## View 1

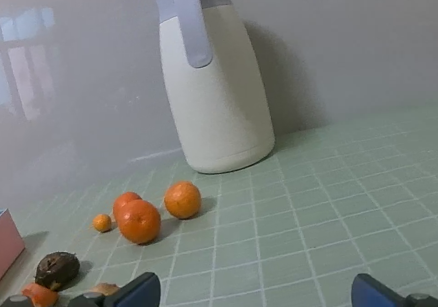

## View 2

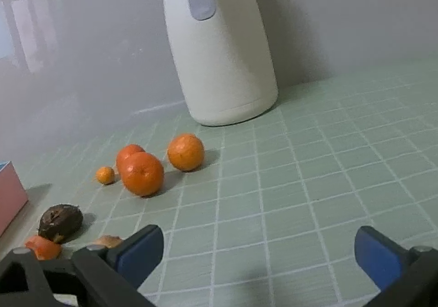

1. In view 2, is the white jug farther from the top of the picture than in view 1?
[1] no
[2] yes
1
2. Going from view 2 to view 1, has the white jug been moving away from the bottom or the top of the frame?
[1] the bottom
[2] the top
2
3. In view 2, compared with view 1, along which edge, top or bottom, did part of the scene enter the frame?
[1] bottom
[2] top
1
